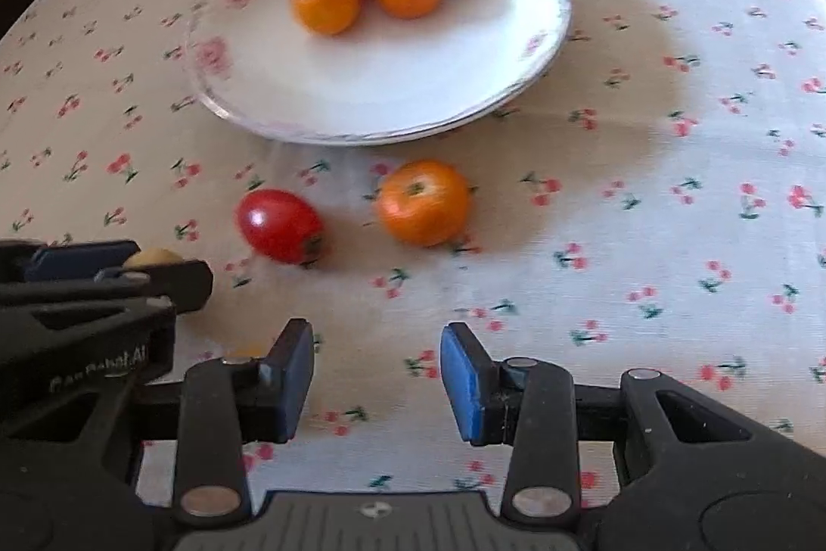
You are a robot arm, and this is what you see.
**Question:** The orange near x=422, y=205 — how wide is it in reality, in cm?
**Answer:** 3.4 centimetres

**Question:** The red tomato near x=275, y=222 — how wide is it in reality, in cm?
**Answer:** 2.6 centimetres

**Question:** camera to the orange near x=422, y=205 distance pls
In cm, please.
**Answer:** 20.7 centimetres

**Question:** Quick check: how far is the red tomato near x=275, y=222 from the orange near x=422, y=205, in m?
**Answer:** 0.055 metres

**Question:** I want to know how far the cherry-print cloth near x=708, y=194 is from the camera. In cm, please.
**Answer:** 21.0 centimetres

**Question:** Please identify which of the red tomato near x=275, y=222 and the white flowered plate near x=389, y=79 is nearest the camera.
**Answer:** the red tomato

